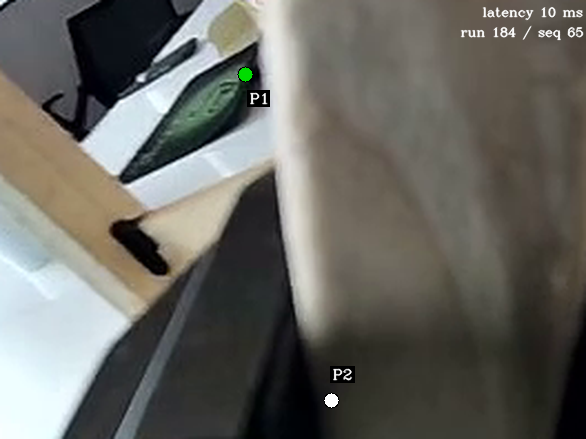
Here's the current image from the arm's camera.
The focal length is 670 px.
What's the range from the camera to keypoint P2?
Around 6.5 centimetres.
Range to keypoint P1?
It's 86.5 centimetres away.
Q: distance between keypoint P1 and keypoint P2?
Estimated: 82.8 centimetres.
